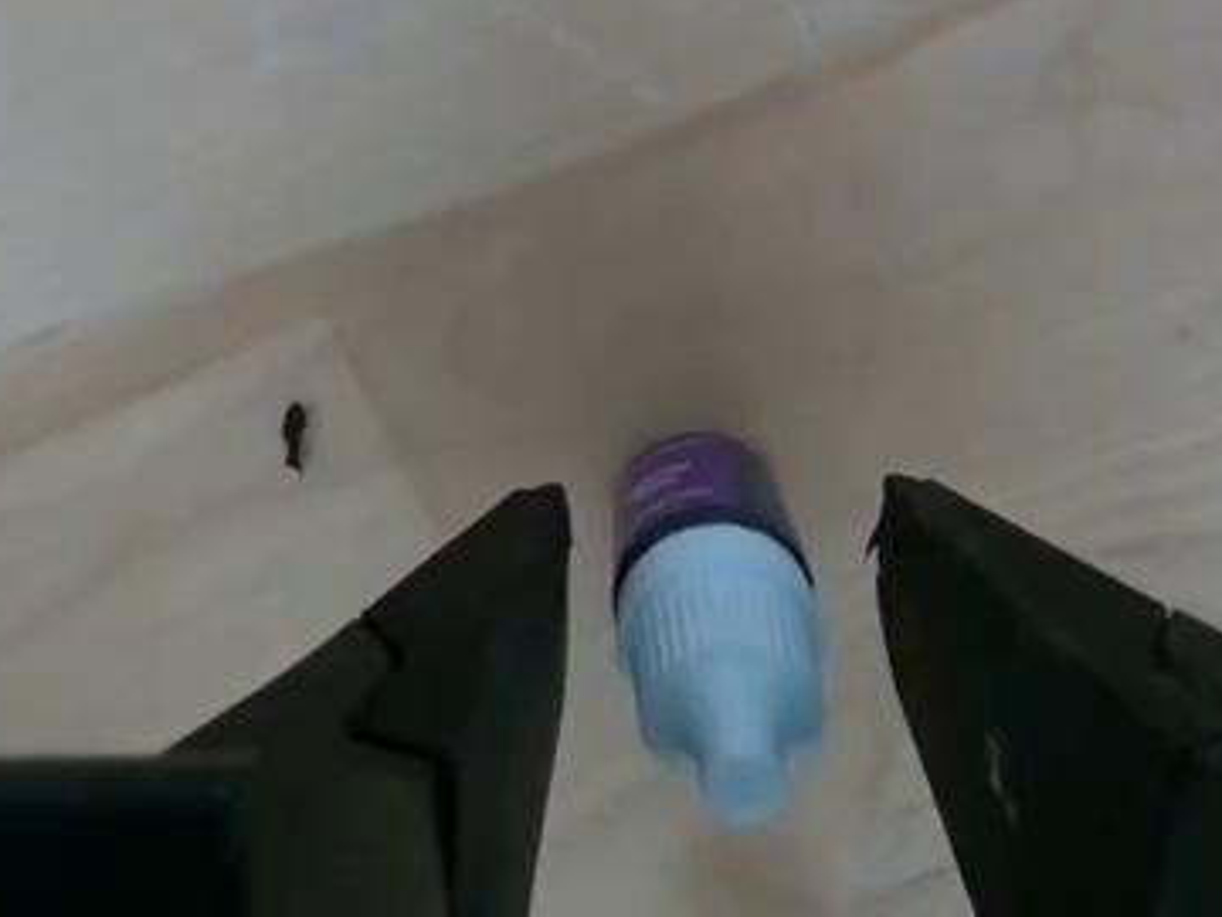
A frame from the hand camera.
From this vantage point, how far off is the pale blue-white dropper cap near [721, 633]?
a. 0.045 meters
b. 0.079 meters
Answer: b
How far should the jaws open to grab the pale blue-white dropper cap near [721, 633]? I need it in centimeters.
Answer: 1.4 centimeters
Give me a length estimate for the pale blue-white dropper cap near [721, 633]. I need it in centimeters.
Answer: 2.1 centimeters
